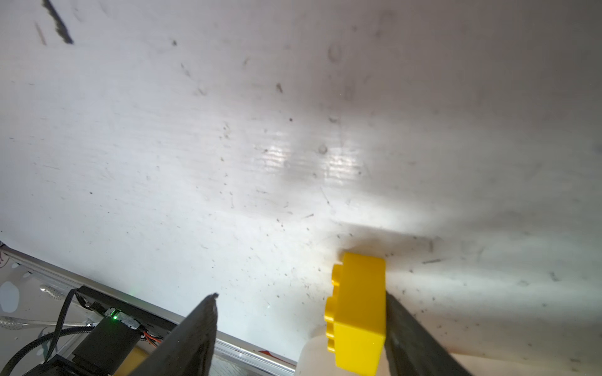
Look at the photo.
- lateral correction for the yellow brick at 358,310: Right.
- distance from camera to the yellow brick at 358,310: 8.5 centimetres.
